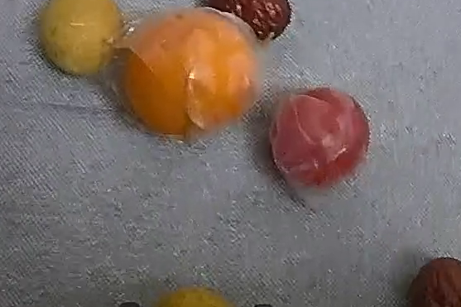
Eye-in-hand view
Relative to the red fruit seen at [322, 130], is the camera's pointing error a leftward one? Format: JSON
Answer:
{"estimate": "yes"}
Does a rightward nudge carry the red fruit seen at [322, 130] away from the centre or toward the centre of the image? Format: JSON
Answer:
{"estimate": "away from the centre"}
